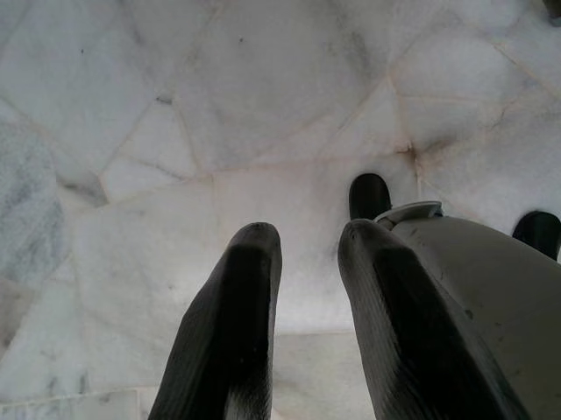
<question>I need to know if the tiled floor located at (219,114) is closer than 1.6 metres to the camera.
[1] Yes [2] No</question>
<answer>[1] Yes</answer>
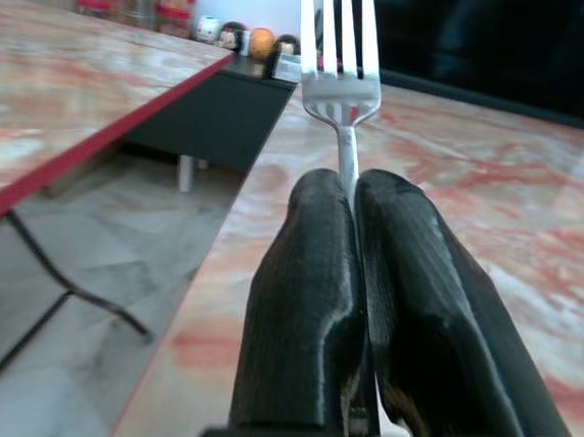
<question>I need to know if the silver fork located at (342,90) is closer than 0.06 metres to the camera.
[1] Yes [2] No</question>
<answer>[2] No</answer>
